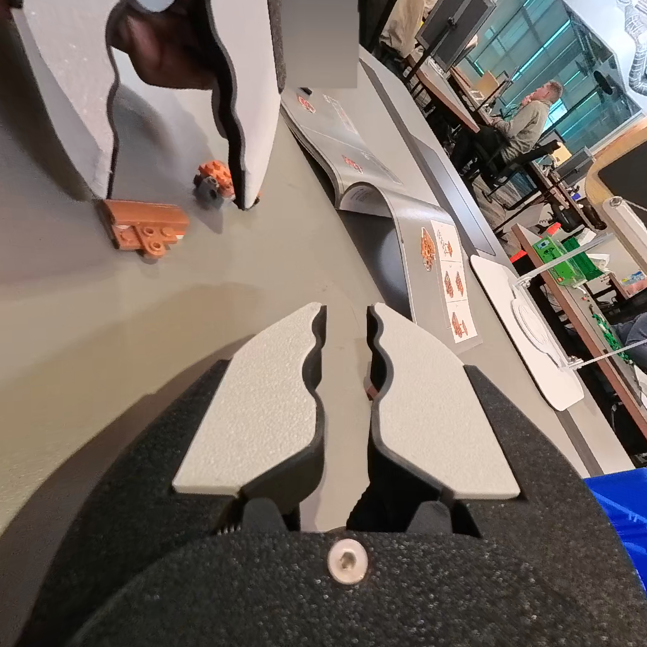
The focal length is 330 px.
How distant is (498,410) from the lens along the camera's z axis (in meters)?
0.08

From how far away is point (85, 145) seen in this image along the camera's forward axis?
0.13 m

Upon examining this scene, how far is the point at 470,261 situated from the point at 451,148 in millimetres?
4813

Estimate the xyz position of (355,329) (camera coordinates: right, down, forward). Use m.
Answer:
(0.024, 0.004, 0.228)

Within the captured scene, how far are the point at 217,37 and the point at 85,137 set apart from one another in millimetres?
68

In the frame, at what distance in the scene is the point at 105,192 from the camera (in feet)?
0.47

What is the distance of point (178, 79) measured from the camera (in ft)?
0.60

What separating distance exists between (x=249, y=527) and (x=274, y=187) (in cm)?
24.3

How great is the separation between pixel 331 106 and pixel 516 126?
3.88 meters

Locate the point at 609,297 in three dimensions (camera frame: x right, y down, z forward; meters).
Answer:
(3.208, -0.295, 3.475)

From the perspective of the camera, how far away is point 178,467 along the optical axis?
68 millimetres

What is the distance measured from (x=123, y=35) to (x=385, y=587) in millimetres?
230

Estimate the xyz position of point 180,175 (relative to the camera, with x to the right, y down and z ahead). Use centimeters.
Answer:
(-8.2, -8.7, 20.5)

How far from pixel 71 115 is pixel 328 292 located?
15.0 cm

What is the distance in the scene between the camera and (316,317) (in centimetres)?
11.7

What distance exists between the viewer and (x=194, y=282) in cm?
17.3

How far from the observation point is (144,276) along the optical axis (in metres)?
0.16

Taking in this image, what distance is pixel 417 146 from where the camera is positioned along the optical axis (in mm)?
581
